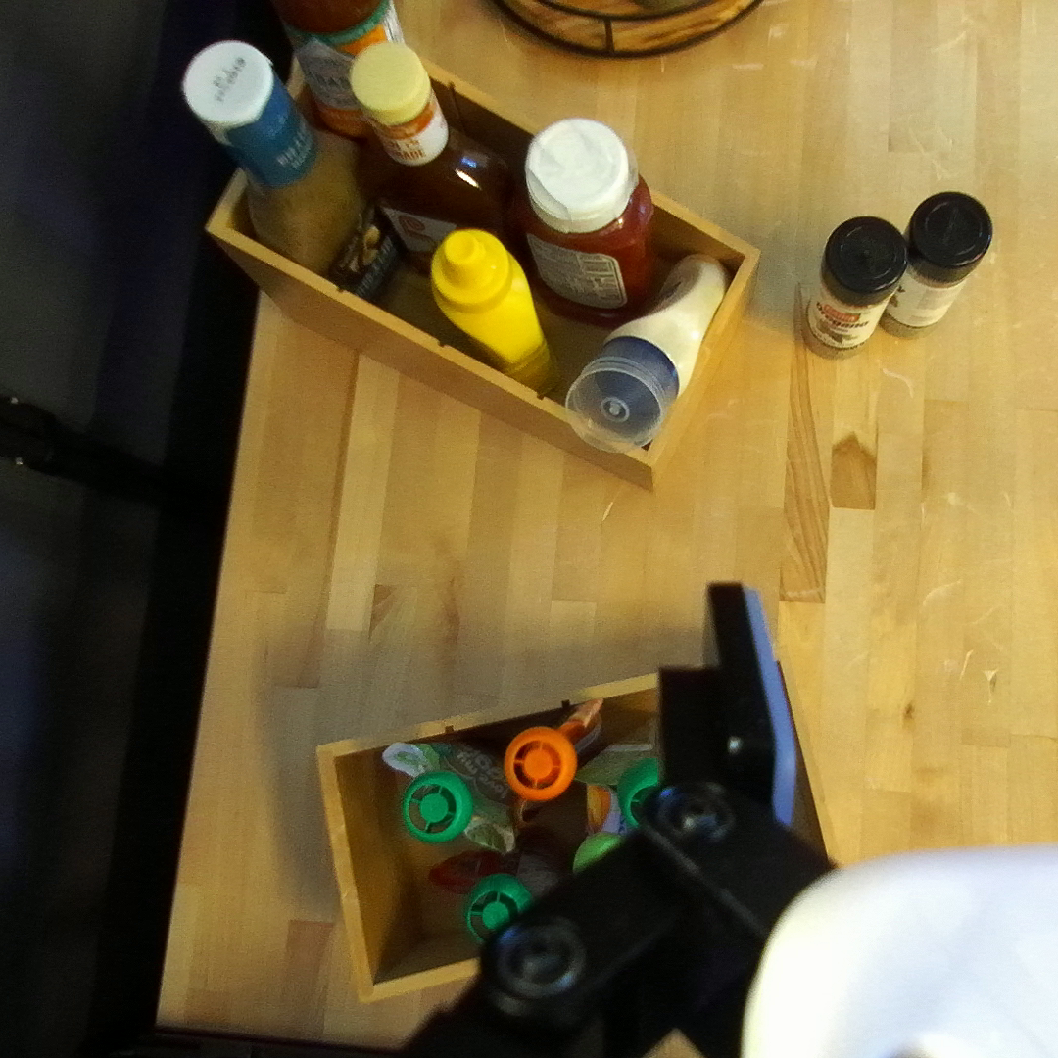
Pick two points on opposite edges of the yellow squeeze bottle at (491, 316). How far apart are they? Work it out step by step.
True size ≈ 4.0 cm
Edge pixels: (470, 335), (528, 286)
Apparent size = √((528 − 470)² + (335 − 286)²) = 76 px
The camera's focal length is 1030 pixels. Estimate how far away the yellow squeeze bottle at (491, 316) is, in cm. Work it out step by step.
Distance from the camera = focal length × true size ÷ apparent size = 1030 × 4.0 ÷ 76 = 54.2 cm
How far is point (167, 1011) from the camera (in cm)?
61.5
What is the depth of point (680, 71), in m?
0.69
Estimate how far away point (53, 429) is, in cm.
72.8
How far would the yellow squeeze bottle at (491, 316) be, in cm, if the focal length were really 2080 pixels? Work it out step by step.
Distance from the camera = focal length × true size ÷ apparent size = 2080 × 4.0 ÷ 76 = 109.5 cm
